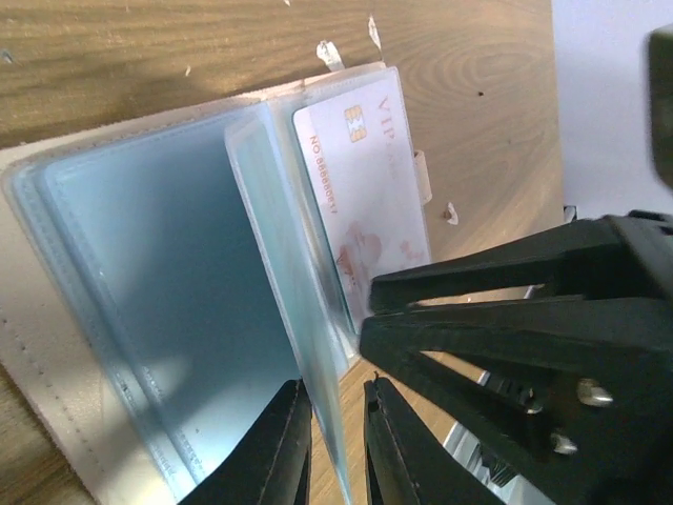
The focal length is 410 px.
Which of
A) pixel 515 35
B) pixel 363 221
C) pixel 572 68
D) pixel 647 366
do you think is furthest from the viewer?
pixel 572 68

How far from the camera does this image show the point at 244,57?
12.0 cm

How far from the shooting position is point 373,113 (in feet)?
0.492

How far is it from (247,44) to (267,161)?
36 millimetres

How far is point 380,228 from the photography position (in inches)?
6.26

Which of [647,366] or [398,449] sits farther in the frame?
[647,366]

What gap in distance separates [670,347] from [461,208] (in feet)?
0.558

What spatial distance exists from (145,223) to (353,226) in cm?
7.5

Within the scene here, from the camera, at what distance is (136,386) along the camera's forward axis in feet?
0.308

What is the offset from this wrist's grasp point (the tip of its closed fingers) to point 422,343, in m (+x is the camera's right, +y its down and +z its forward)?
(0.024, -0.009, 0.023)

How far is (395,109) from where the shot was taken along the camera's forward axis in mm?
159

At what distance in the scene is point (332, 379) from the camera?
5.69 inches

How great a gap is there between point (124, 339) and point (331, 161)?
3.22 inches

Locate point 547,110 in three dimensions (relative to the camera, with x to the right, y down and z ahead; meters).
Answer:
(0.221, -0.152, 0.427)

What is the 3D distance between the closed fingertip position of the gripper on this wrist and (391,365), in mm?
36

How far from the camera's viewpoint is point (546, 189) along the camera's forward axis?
0.431 metres

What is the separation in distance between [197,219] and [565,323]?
95mm

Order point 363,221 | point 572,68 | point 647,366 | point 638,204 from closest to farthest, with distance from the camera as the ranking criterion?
point 647,366 < point 363,221 < point 572,68 < point 638,204

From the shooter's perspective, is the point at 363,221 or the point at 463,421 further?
the point at 363,221

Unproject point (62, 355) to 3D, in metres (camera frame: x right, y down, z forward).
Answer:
(-0.056, 0.020, 0.084)

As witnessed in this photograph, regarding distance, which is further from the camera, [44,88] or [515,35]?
[515,35]

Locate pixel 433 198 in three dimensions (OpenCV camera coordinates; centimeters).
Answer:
(5.3, -3.1, 22.0)

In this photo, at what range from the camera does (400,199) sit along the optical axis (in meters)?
0.167

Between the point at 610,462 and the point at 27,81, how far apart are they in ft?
0.520

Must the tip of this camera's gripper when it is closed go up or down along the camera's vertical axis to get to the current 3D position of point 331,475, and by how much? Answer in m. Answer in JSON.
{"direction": "down", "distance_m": 0.049}

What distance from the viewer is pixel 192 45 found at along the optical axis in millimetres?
107

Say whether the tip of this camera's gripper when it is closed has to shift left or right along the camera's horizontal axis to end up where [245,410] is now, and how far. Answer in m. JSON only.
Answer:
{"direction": "left", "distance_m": 0.026}
